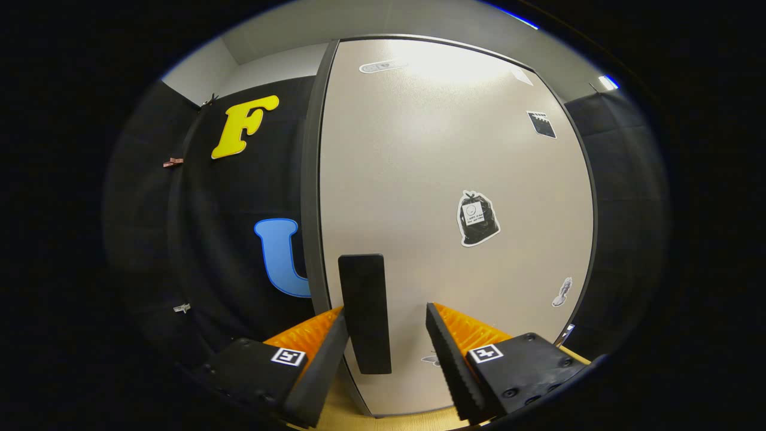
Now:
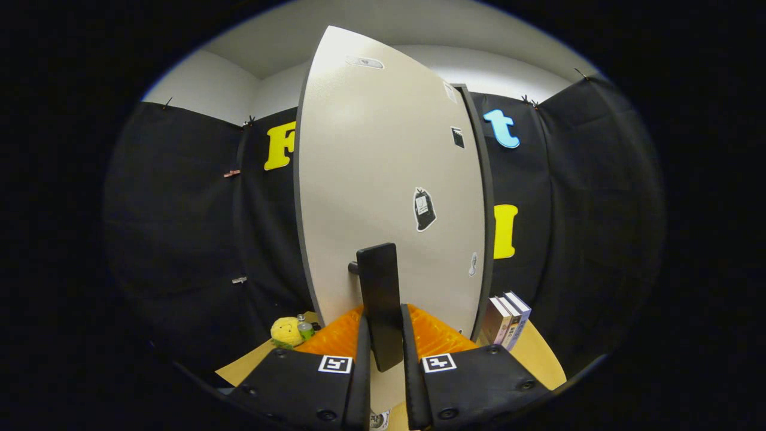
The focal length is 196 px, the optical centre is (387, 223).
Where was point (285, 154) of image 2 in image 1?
[242, 138]
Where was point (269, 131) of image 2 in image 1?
[229, 110]
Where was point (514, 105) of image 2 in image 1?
hidden
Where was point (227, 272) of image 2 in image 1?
[166, 296]
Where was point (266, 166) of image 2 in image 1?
[213, 153]
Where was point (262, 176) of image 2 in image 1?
[208, 167]
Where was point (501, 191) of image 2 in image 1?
hidden
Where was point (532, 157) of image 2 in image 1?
hidden
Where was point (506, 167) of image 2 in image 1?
hidden
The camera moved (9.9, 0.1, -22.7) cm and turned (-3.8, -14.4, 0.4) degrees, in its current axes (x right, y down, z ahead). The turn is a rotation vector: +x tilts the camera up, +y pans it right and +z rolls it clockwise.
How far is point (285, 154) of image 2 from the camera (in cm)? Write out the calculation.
Same point in image 1: (242, 138)
Lens distortion: too large to triangulate
Depth by eye ≈ 83.5 cm
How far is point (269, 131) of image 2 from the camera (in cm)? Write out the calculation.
Same point in image 1: (229, 110)
Lens distortion: too large to triangulate
Depth by eye ≈ 82.7 cm
